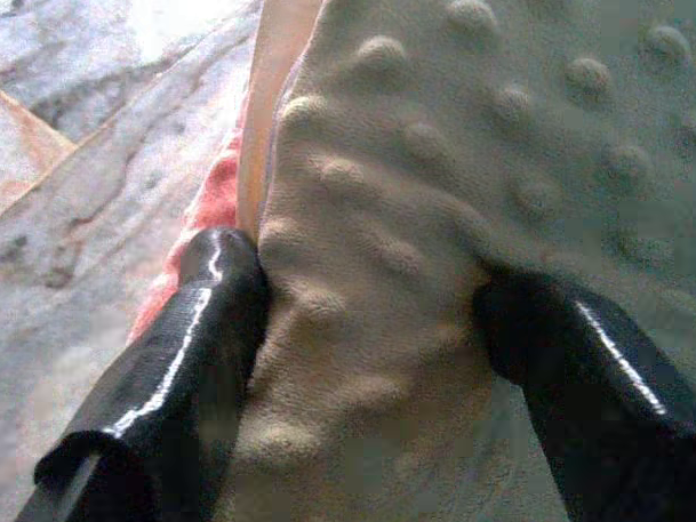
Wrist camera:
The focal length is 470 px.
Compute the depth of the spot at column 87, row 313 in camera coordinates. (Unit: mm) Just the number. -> 394
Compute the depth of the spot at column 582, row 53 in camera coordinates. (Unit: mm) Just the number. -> 96
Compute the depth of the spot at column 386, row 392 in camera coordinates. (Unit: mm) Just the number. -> 83
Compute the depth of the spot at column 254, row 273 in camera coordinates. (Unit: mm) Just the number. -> 86
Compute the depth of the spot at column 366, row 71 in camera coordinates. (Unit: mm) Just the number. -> 90
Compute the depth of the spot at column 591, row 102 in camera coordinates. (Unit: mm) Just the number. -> 96
